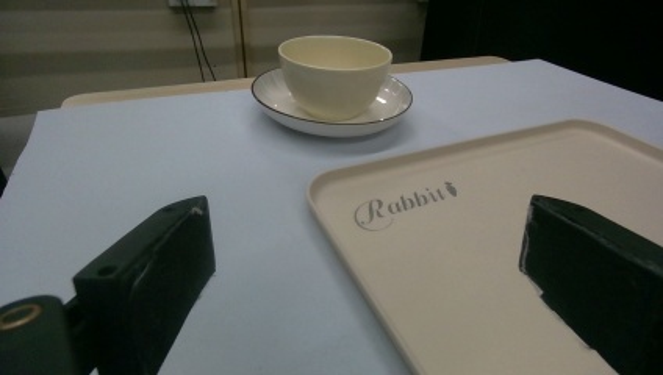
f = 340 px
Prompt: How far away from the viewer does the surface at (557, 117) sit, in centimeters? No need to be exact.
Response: Roughly 44 centimeters.

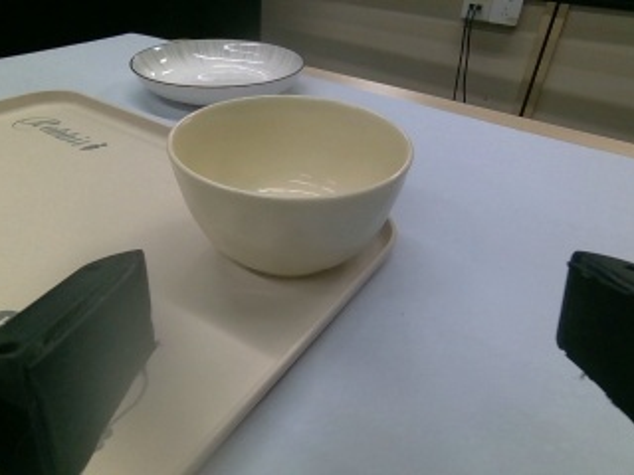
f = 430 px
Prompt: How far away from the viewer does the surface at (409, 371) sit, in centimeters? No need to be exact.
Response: Roughly 19 centimeters.

